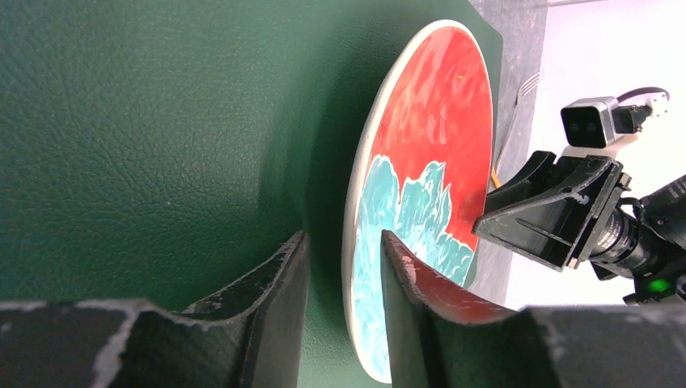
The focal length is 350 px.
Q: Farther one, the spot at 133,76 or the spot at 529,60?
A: spot at 529,60
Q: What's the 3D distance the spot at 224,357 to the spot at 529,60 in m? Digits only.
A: 0.628
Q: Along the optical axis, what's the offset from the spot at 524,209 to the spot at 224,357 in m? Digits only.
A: -0.228
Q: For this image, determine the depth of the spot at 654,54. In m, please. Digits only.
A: 0.584
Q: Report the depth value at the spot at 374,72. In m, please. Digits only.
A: 0.181
